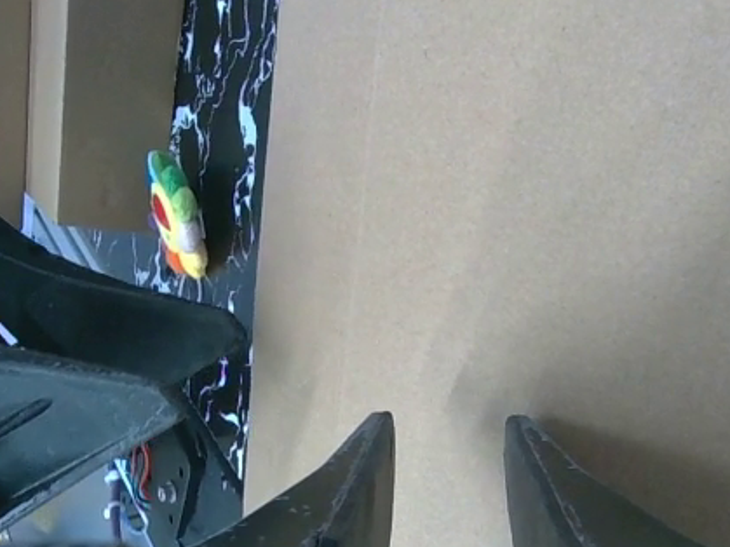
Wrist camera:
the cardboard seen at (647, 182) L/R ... right
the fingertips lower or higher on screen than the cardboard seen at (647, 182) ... lower
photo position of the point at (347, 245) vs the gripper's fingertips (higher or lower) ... higher
